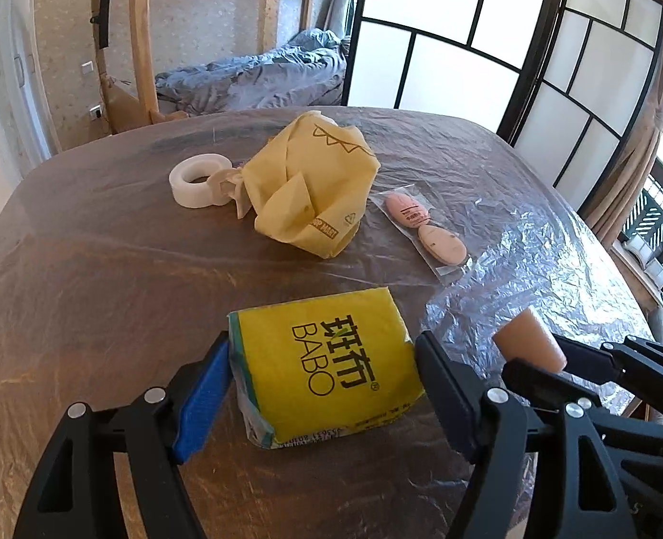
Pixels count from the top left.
* **less depth (point (356, 95) vs point (480, 37)):** Point (480, 37)
* **point (343, 492) observed depth:** 10.1 cm
* **depth at point (468, 248):** 20.2 cm
* **estimated depth of point (170, 99):** 129.2 cm
* **Euclidean distance point (468, 248) to point (308, 88):** 138.6 cm
